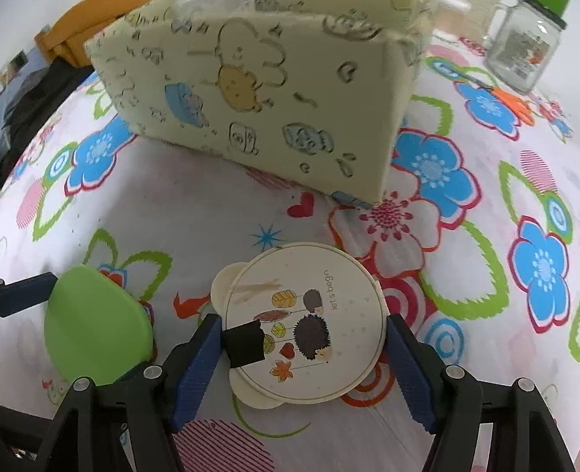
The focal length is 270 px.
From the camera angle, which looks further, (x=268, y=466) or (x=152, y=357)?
(x=152, y=357)

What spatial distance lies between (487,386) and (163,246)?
168 mm

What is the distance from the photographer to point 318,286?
116 mm

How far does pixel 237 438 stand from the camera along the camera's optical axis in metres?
0.100

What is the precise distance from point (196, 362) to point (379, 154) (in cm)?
10.3

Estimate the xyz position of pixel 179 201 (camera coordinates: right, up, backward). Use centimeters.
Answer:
(-6.9, 2.2, -15.5)

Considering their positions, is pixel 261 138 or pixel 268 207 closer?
pixel 261 138

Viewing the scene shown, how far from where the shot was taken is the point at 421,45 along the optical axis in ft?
0.210

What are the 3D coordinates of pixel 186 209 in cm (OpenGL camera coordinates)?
(-6.3, 1.7, -15.2)

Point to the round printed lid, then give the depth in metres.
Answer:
(303, 321), 0.110 metres

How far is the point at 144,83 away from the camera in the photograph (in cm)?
11.4

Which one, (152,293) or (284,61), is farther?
(152,293)

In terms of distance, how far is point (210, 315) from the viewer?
0.363 ft

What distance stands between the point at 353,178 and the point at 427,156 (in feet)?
0.279

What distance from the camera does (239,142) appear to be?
0.132 metres

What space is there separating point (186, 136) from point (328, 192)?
0.094 m

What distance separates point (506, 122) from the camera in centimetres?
18.1

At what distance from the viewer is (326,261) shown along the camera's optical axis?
0.395 feet
